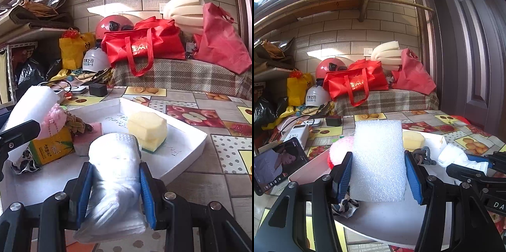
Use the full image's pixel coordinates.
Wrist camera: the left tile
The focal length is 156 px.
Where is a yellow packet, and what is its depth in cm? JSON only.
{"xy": [52, 148], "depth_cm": 23.7}
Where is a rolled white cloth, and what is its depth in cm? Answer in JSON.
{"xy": [114, 174], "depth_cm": 10.6}
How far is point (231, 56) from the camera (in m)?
0.48
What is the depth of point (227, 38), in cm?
47.7
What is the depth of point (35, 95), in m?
0.15
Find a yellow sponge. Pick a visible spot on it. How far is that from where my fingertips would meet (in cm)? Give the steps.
Where the fingertips would meet: pixel (116, 169), depth ~ 12.9 cm
Yellow sponge: pixel (147, 129), depth ~ 23.2 cm
Ahead = object depth - fingertip depth = 23.2 - 12.9 = 10.3 cm
Right of the fingertips ~ 4.8 cm
Down from the fingertips ~ -3.3 cm
Total distance = sqrt(ahead**2 + right**2 + down**2) = sqrt(10.3**2 + 4.8**2 + (-3.3)**2) = 11.8 cm
